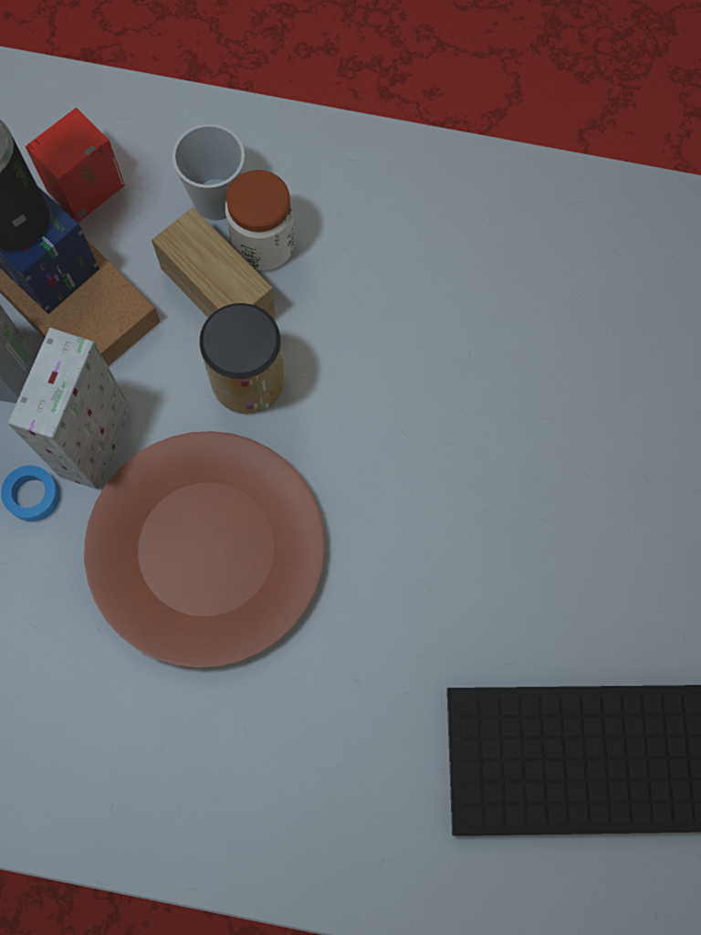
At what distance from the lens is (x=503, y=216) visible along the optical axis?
1088 millimetres

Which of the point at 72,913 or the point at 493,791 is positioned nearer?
the point at 493,791

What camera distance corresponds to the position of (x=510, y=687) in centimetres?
94.6

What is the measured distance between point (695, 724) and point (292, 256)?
609mm

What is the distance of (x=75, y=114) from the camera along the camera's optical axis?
100.8 centimetres

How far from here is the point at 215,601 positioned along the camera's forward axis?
967 mm

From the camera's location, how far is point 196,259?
99.4 centimetres

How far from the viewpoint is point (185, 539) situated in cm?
98.2

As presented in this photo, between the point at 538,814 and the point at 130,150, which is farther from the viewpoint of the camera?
the point at 130,150

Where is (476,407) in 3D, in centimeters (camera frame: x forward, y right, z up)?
(103.0, 12.8, 6.1)

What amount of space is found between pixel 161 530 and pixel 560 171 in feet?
1.885

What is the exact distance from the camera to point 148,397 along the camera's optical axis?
1023mm

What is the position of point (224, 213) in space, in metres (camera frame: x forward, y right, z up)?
(1.062, -0.132, 0.265)

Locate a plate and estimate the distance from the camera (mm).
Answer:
(204, 549), 980 mm

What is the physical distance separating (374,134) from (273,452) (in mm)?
381

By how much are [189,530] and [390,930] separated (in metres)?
0.407

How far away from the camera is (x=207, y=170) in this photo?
1.070 m

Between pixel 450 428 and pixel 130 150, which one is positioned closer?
pixel 450 428

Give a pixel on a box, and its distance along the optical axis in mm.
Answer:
[71, 408], 851 mm
